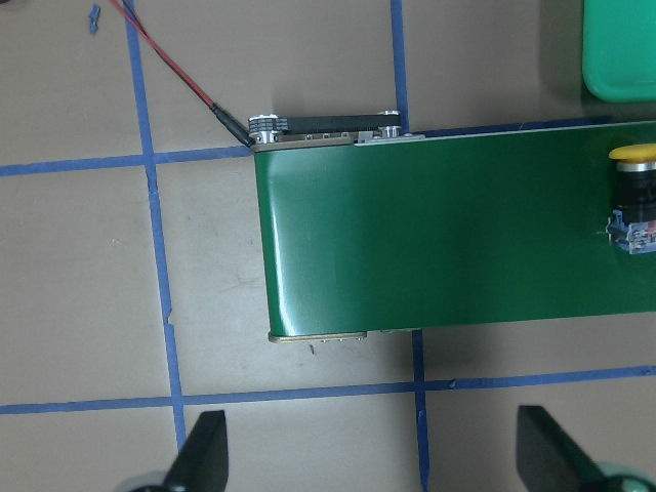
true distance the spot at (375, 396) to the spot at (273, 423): 0.106 metres.
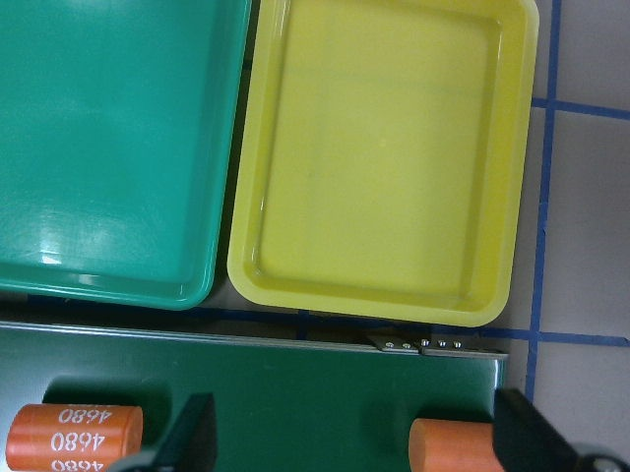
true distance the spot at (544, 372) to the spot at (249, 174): 0.355 metres.
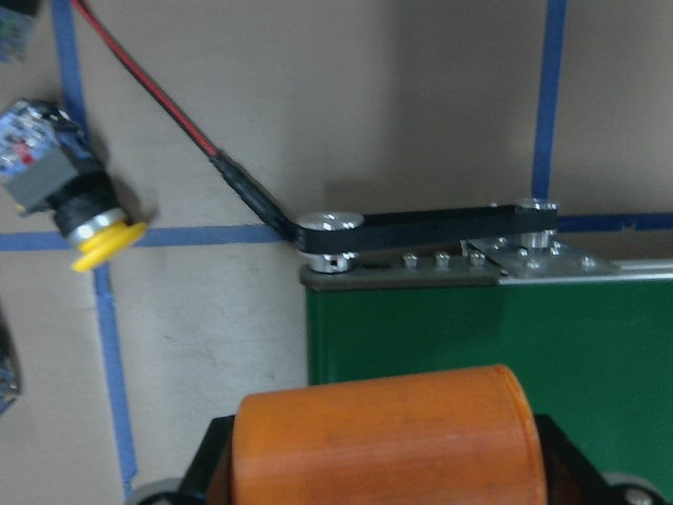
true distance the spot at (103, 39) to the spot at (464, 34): 0.176 metres.
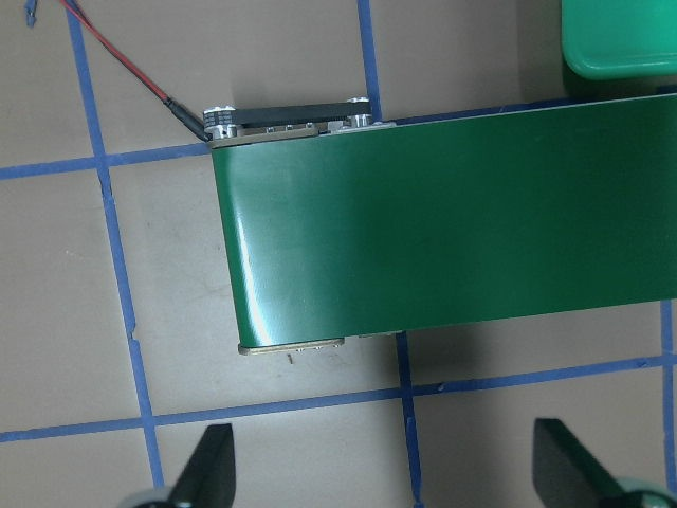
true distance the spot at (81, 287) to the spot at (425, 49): 0.362 metres.
